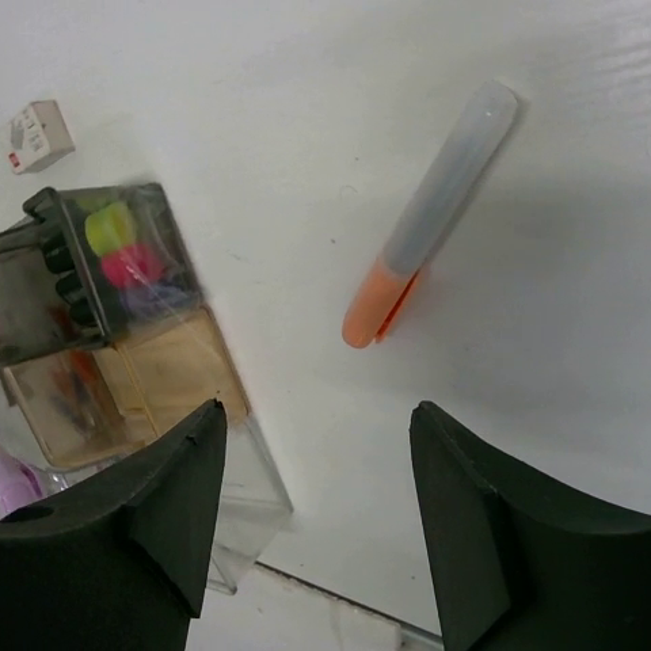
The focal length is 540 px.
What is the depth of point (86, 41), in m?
0.287
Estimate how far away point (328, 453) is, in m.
0.303
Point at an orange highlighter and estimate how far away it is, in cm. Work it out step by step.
Pixel: (427, 219)
Opposite edges: (353, 347), (508, 86)
Size in pixels = √((508 - 353)² + (347 - 86)²) = 304 px
Actual size ≈ 11.7 cm
Distance from the camera = focal length × actual size / size in pixels = 540 × 11.7 / 304 = 20.8 cm
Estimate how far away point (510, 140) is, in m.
0.187
